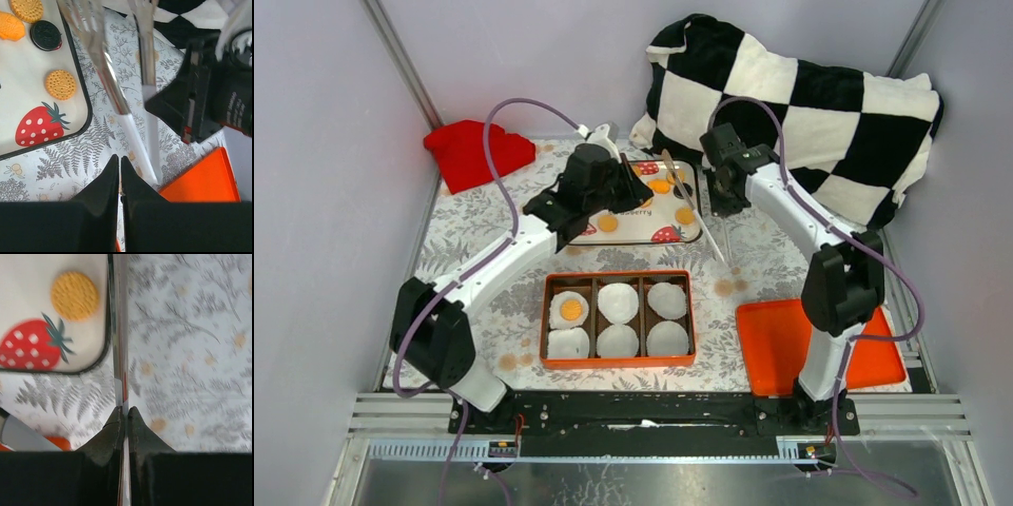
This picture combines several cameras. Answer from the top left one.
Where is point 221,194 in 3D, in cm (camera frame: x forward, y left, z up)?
(62.3, -25.9, -18.5)

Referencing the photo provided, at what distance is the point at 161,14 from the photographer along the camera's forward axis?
1.280 feet

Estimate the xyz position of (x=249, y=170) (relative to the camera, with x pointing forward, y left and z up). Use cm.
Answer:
(70.6, -37.8, -13.7)

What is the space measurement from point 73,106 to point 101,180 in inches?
11.72

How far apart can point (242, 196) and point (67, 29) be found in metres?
0.71

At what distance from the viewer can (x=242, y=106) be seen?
18.5 cm

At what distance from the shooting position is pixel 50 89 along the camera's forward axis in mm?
349

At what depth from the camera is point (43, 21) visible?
1.164 ft

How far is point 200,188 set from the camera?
1.859ft

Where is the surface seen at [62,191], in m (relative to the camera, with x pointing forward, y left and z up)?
(0.356, 0.099, -0.102)

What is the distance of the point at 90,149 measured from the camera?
1.298 ft

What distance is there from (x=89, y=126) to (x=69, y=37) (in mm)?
149

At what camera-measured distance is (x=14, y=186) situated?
31.4 cm

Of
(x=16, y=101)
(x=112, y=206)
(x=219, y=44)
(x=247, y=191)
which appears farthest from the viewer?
(x=247, y=191)

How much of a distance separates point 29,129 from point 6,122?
1.23 inches

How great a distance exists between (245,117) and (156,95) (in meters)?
0.11

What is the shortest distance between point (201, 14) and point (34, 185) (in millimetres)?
379

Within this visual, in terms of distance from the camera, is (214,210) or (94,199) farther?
(94,199)

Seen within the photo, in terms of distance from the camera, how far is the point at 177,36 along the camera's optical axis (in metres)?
0.49

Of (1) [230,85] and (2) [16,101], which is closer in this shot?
(1) [230,85]

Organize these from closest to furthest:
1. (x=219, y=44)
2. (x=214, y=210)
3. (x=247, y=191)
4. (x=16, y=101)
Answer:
(x=214, y=210)
(x=219, y=44)
(x=16, y=101)
(x=247, y=191)

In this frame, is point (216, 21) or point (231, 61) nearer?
point (231, 61)

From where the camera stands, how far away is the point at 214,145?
24.85 inches
